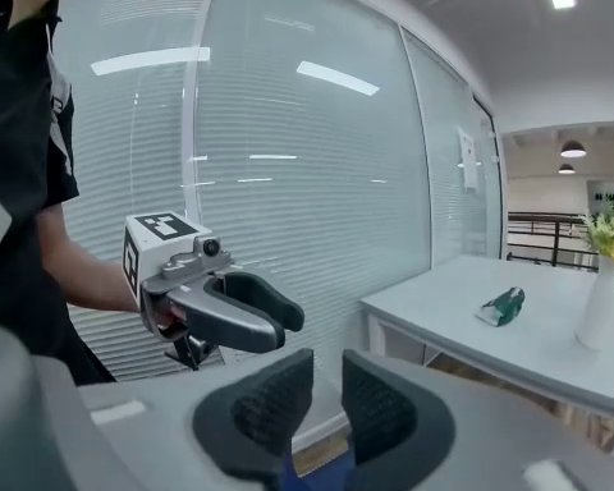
[request] What is the direct line distance between point (334, 261) and point (349, 200)? Report lengths in cm.
[reply] roughly 25.5 cm
[request] Who's closer to the camera, point (426, 276) or point (189, 246)?
[reply] point (189, 246)
[request] In this picture, how far from the camera is point (334, 261)? Report lengths in cm.
[reply] roughly 74.3 cm
[request] In three-dimensional space, how far apart are point (426, 276) and point (189, 246)? Report lengths in cm.
[reply] roughly 106.2 cm
